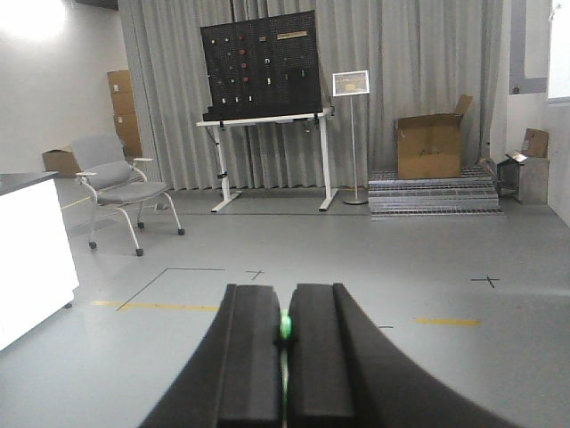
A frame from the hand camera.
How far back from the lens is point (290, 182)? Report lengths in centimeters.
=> 448.1 cm.
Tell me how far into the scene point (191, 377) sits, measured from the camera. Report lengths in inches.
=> 3.1 in.
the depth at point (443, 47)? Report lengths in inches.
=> 150.7 in.
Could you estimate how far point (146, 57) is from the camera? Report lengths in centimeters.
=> 460.5 cm.
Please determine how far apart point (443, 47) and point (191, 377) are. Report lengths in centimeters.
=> 422.2 cm.
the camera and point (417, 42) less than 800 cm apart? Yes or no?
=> Yes.
